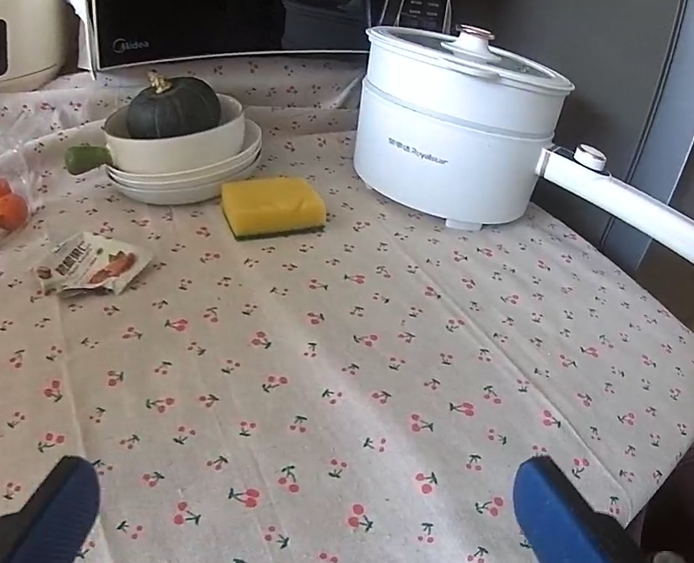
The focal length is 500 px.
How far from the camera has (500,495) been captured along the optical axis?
0.864ft

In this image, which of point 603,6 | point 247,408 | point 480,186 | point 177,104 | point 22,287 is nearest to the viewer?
point 247,408

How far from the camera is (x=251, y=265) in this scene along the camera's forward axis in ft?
1.350

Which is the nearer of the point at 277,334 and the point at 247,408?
the point at 247,408

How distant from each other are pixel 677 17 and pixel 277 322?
59.5 centimetres

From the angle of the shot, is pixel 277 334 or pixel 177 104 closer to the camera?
pixel 277 334

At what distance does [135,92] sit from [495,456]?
0.530 metres

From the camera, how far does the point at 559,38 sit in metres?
0.626

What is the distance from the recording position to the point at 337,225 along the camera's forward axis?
481 mm

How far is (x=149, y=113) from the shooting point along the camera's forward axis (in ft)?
1.459

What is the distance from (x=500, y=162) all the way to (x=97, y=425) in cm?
42.1

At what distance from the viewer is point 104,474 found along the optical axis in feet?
0.805

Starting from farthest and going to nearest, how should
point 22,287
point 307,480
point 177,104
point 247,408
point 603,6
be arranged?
point 603,6 > point 177,104 > point 22,287 > point 247,408 > point 307,480

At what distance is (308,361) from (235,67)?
1.340 feet

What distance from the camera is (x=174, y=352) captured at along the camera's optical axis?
12.92 inches

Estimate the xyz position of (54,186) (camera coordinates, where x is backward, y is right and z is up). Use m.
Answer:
(-0.479, -0.324, 0.114)

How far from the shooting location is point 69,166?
1.390 feet

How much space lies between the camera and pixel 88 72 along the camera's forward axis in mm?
524

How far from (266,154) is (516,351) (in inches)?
14.96

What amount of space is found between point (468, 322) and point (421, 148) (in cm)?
18.3

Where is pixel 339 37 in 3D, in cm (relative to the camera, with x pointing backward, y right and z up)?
(-57.7, -0.5, 31.2)

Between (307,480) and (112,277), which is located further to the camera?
(112,277)

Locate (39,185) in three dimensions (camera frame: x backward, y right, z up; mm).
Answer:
(-477, -345, 117)
